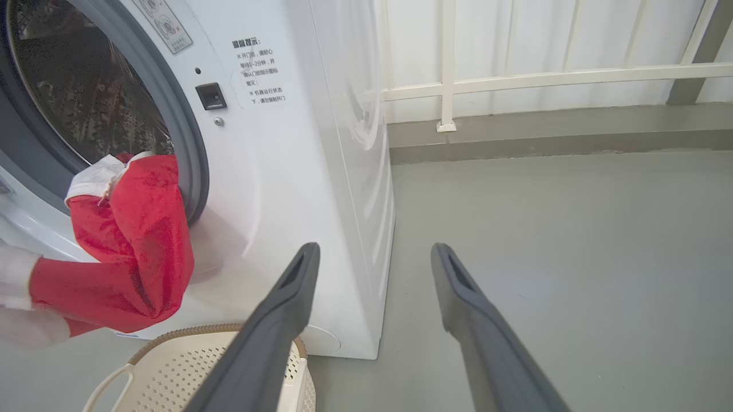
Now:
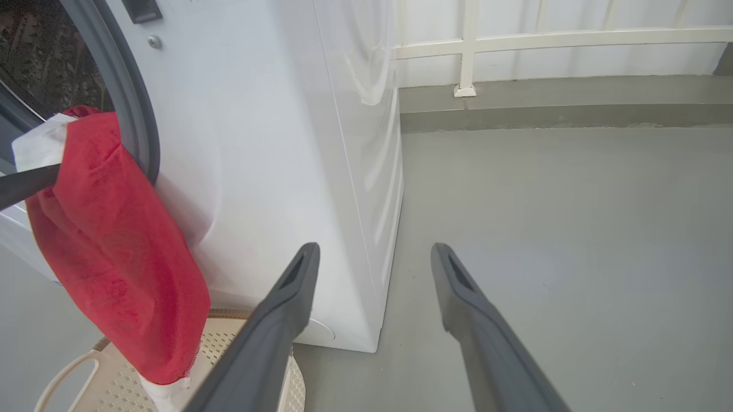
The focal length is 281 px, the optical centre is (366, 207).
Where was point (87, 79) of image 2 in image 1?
[125, 130]
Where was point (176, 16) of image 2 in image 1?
[238, 107]
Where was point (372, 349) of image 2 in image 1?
[374, 356]
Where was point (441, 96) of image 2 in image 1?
[425, 132]
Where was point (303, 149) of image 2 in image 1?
[323, 192]
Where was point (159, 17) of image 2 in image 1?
[225, 106]
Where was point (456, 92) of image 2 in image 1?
[438, 128]
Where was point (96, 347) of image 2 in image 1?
[130, 361]
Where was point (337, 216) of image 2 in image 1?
[345, 239]
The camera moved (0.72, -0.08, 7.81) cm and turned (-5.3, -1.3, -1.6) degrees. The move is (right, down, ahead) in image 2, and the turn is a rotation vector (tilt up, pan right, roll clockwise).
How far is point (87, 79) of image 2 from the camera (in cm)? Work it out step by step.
Same point in image 1: (125, 130)
Lens distortion: too large to triangulate
Depth ≈ 39.3 cm
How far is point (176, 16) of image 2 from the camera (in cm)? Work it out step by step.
Same point in image 1: (238, 107)
Lens distortion: too large to triangulate
Depth ≈ 15.5 cm
